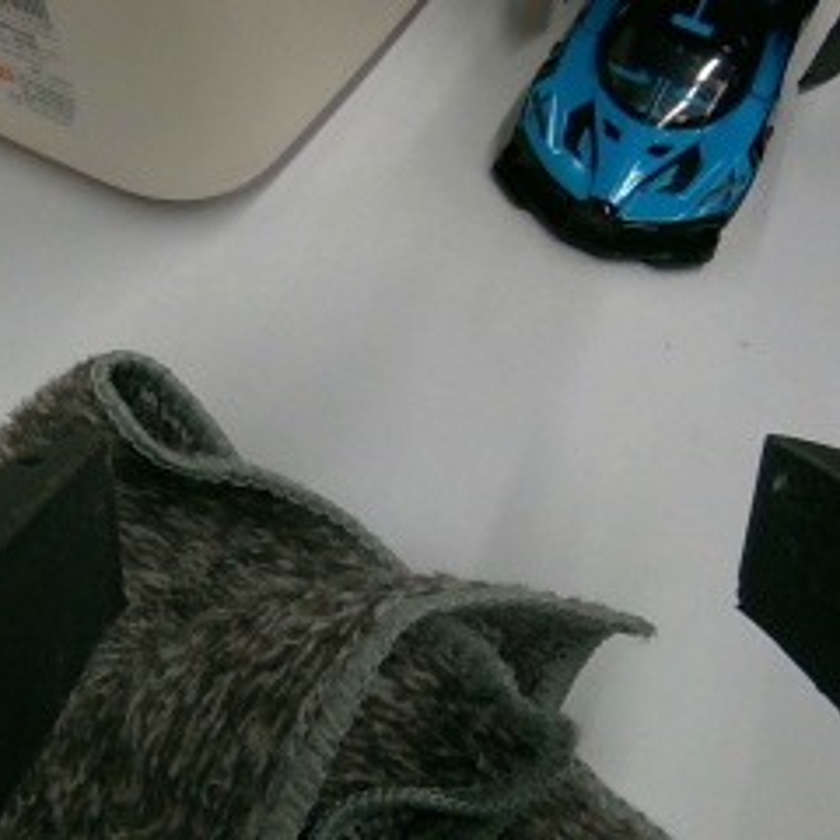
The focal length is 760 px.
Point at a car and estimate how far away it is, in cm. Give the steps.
Location: (628, 162)
Edge pixels: (545, 65), (759, 151)
Apparent size = √((759 − 545)² + (151 − 65)²) = 231 px
Physical size ≈ 6.4 cm
Distance from the camera = focal length × physical size / apparent size = 760 × 6.4 / 231 = 21.1 cm
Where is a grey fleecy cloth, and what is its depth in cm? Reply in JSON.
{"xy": [320, 691], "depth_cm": 10.4}
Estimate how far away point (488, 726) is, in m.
0.121
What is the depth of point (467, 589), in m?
0.113
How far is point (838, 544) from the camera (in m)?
0.082
